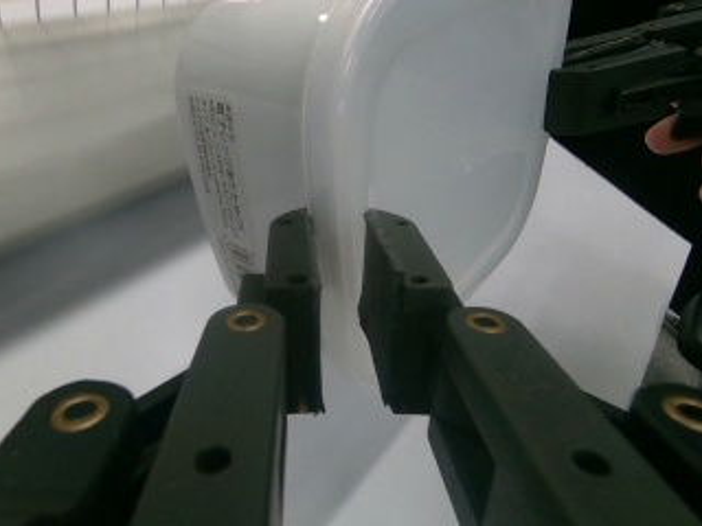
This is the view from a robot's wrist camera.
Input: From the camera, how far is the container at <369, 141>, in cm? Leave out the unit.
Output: 12.2
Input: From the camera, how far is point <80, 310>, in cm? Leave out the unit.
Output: 21.8
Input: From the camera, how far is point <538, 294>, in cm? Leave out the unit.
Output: 36.7
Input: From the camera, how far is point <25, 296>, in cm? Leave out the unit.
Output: 21.0
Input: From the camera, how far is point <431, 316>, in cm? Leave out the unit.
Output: 8.6
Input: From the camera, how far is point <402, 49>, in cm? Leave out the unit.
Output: 11.9
